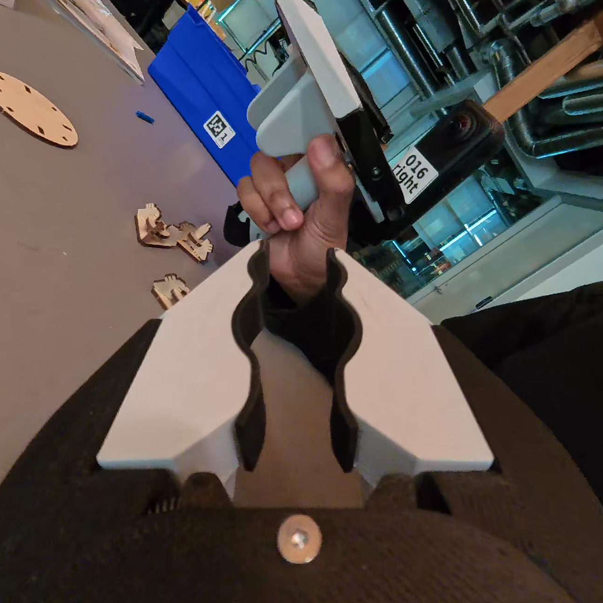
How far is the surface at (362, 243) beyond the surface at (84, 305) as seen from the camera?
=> 143 millimeters
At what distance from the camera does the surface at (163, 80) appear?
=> 501 millimeters
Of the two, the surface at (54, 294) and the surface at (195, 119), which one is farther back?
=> The surface at (195, 119)
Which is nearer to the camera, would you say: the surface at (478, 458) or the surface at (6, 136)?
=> The surface at (478, 458)
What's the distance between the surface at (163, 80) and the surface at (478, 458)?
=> 590 millimeters
